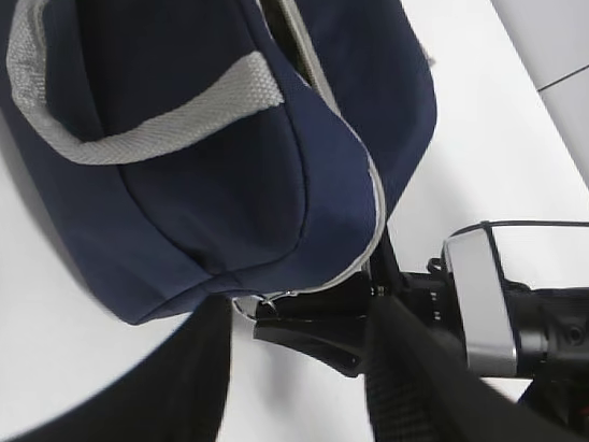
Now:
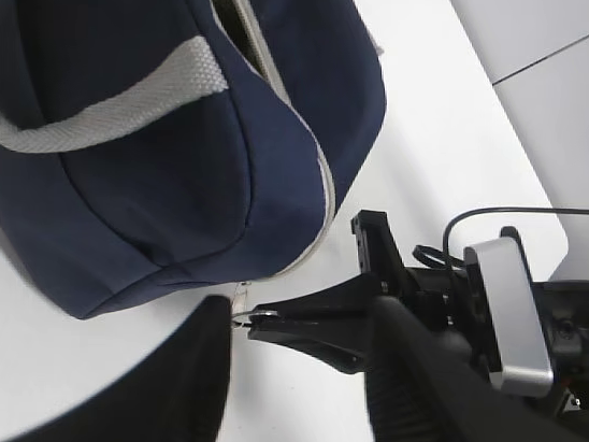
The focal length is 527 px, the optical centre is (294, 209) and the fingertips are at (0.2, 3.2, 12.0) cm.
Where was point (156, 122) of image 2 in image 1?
[213, 135]
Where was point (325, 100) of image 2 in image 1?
[375, 112]
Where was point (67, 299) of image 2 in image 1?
[120, 304]
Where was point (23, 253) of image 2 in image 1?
[78, 258]
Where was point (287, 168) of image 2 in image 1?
[340, 179]
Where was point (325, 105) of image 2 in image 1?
[375, 117]
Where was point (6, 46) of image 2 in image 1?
[69, 62]
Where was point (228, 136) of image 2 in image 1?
[283, 148]
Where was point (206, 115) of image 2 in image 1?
[263, 129]
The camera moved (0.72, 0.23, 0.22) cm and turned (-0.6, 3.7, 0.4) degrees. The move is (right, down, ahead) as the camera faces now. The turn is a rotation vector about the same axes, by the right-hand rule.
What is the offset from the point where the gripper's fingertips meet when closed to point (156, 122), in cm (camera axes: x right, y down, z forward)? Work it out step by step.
Same point in image 1: (213, 135)
Lens distortion: small
Without the rotation = (213, 135) rotated by (0.6, -3.7, -0.4) degrees = (177, 129)
Shift in x = 177 - 156 = 21 px
Pixels from centre = 177 - 294 = -117 px
Depth = (focal length · move right - pixels from centre · move ahead) / shift = (527 · 0.72 - (-117) · 0.22) / 21 = (379.44 - (-25.74)) / 21 = 405.18 / 21 = 19.3 cm
Right of the camera = (x - centre x) · depth / focal length = (156 - 294) · 19.3 / 527 = -5.1 cm
Down from the camera = (y - centre y) · depth / focal length = (122 - 209) · 19.3 / 527 = -3.2 cm
From the fingertips = (right, down, depth) - fingertips = (-5.1, -3.2, 19.3) - (0.2, 3.2, 12.0) = (-5.3, -6.4, 7.3) cm
Between the fingers? no
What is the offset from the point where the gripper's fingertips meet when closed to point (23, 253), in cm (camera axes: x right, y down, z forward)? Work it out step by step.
Same point in image 1: (78, 258)
Lens distortion: small, but the shift is too small to rely on once the turn is undone
Depth by eye ≈ 30.3 cm
Right of the camera ≈ -15.4 cm
Down from the camera ≈ 2.5 cm
From the fingertips = (right, down, depth) - fingertips = (-15.4, 2.5, 30.3) - (0.2, 3.2, 12.0) = (-15.6, -0.7, 18.3) cm
Between the fingers? no
